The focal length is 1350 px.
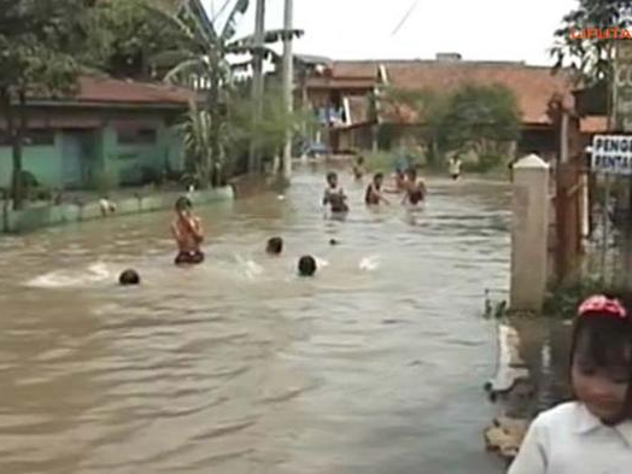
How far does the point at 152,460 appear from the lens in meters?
8.55

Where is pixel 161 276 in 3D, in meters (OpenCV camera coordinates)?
(-2.21, 0.57, 19.17)

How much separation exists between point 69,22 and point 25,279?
10.5 m

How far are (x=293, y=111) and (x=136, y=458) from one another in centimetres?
3658

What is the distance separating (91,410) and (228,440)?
1473 millimetres

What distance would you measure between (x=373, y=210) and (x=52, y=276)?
14801 mm

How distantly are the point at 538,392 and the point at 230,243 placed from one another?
15403 millimetres

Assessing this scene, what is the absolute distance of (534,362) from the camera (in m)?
10.9

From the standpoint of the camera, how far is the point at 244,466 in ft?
27.7

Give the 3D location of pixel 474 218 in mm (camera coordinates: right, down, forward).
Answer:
(3641, -415, 31023)

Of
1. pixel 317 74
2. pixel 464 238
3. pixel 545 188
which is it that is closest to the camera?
pixel 545 188

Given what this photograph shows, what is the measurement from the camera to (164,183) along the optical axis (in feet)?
135

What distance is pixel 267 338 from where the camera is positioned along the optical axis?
1367 cm

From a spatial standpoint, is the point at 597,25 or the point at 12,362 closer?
the point at 12,362

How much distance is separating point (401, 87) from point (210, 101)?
2687 cm

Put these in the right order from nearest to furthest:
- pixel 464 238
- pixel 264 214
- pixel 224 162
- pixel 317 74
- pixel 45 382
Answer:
pixel 45 382, pixel 464 238, pixel 264 214, pixel 224 162, pixel 317 74

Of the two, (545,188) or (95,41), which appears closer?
(545,188)

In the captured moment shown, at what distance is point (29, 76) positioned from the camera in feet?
90.6

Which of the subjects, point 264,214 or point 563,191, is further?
point 264,214

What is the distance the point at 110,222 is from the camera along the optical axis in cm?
2957

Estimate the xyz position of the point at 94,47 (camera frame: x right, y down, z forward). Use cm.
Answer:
(-489, -419, 2965)

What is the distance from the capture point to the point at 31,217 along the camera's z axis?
2775 centimetres

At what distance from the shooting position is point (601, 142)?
39.4 ft
